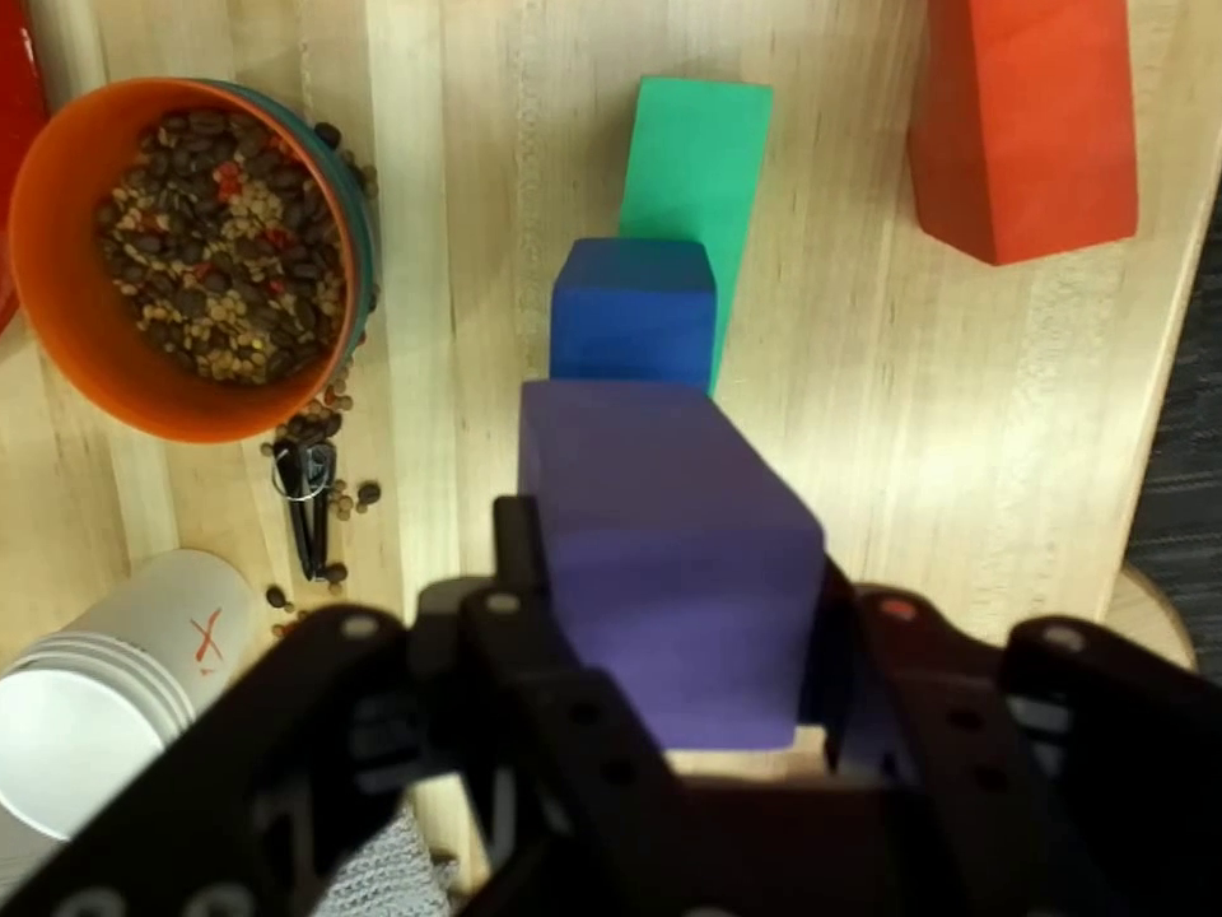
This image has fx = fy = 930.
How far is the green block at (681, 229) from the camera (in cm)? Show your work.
Actual size ≈ 3.6 cm
Edge pixels: (620, 219), (744, 240)
Size in the image = √((744 - 620)² + (240 - 219)²) = 126 px
Depth = focal length · actual size / size in the image = 930 · 3.6 / 126 = 26.6 cm
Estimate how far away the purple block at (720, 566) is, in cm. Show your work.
Actual size ≈ 3.9 cm
Edge pixels: (548, 563), (822, 569)
Size in the image = √((822 - 548)² + (569 - 563)²) = 274 px
Depth = focal length · actual size / size in the image = 930 · 3.9 / 274 = 13.2 cm
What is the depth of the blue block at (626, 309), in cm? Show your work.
Actual size ≈ 3.6 cm
Edge pixels: (551, 304), (714, 317)
Size in the image = √((714 - 551)² + (317 - 304)²) = 164 px
Depth = focal length · actual size / size in the image = 930 · 3.6 / 164 = 20.4 cm
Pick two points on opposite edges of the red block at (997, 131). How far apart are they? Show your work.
Actual size ≈ 7.0 cm
Edge pixels: (909, 131), (1134, 131)
Size in the image = 1134 - 909 = 225 px
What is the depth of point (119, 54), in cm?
35.4
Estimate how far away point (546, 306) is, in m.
0.36
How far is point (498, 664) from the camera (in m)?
0.11
